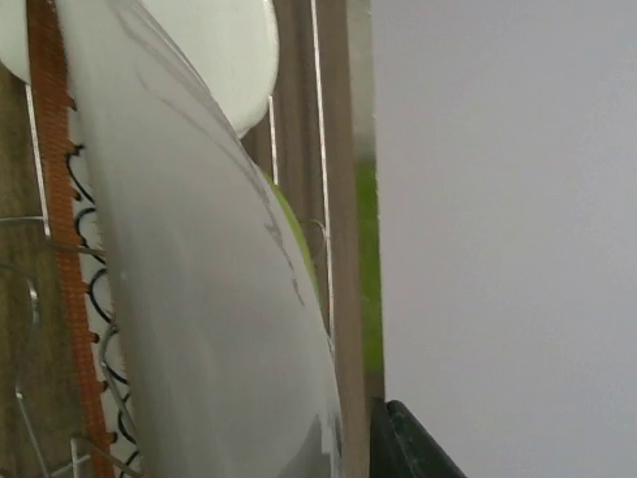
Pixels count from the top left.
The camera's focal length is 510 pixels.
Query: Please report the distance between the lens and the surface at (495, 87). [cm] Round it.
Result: 45 centimetres from the camera.
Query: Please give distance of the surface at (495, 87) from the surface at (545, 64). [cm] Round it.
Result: About 4 centimetres.
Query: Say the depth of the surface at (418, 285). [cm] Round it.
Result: Somewhere near 51 centimetres.
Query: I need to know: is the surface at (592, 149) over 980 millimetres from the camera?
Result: No.
